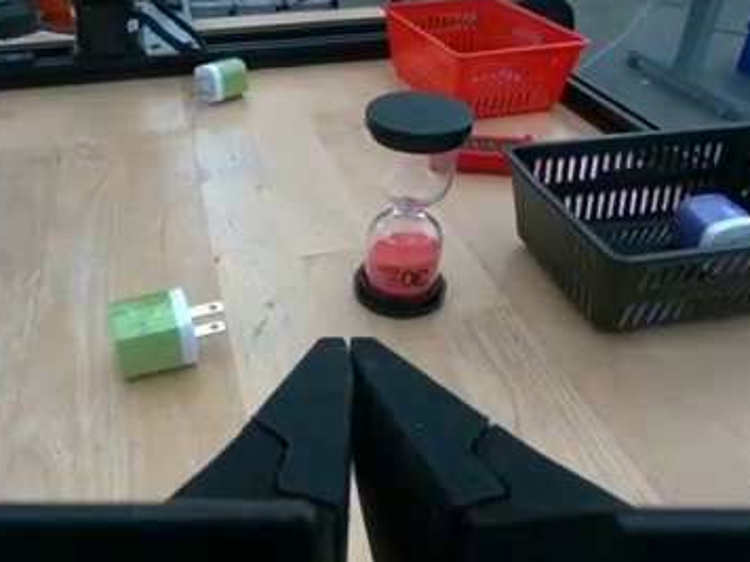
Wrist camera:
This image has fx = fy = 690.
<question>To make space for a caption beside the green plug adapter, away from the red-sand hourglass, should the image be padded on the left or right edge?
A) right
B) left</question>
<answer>B) left</answer>
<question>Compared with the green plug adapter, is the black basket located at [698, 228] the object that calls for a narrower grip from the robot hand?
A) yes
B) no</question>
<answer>B) no</answer>
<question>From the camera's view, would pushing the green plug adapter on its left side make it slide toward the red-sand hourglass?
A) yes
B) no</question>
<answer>A) yes</answer>
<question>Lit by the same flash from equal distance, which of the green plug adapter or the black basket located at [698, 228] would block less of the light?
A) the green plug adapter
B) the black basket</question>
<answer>A) the green plug adapter</answer>
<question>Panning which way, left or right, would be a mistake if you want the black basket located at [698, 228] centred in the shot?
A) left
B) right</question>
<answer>A) left</answer>
